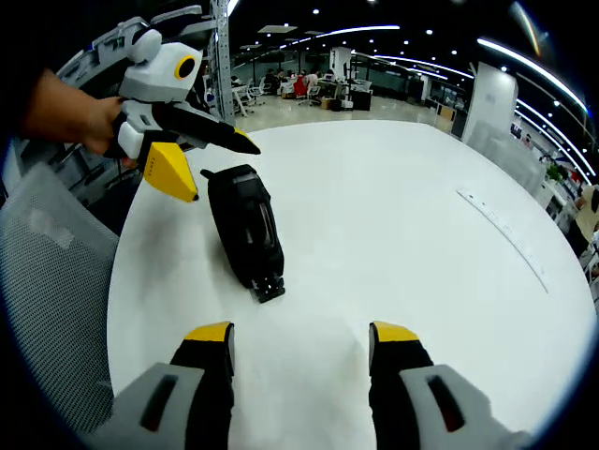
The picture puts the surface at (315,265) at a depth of 0.188 meters.
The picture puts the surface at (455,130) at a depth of 3.431 meters.
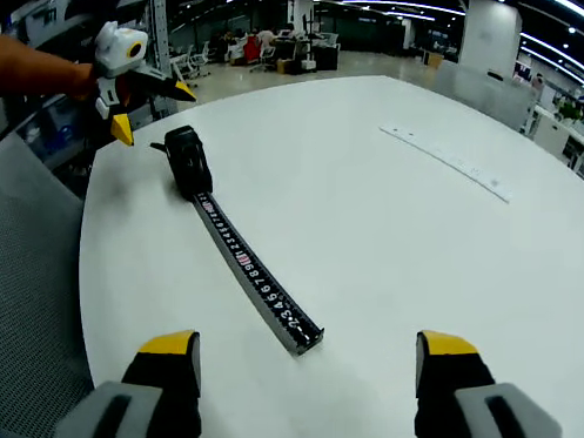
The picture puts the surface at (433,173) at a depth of 0.357 meters.
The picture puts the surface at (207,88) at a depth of 3.632 meters.
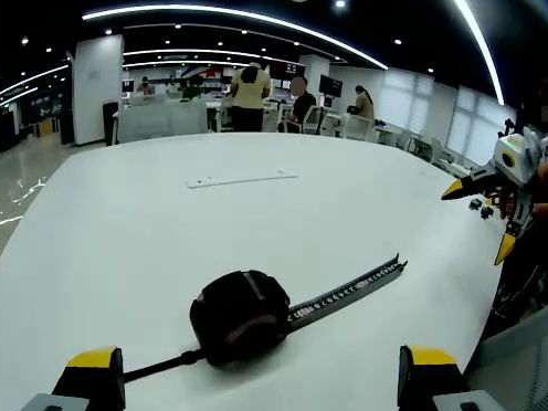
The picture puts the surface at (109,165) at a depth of 0.601 meters.
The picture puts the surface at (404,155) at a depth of 1.455 meters.
